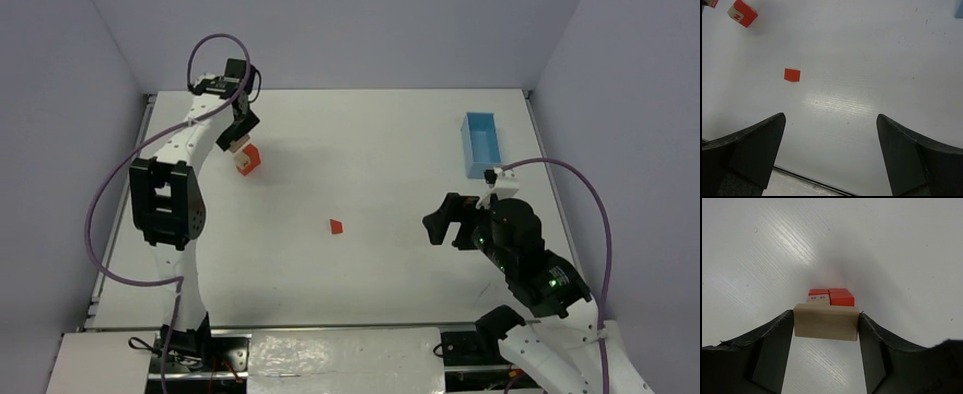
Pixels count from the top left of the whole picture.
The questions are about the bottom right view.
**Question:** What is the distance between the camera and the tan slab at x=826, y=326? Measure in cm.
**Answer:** It's about 14.8 cm away.

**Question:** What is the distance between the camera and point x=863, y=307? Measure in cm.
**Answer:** It's about 27.0 cm away.

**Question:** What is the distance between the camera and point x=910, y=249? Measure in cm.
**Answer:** It's about 25.2 cm away.

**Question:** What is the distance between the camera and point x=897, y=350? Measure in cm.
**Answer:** It's about 6.1 cm away.

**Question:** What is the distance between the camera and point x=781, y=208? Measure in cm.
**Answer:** It's about 22.4 cm away.

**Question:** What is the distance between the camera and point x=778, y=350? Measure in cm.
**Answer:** It's about 10.7 cm away.

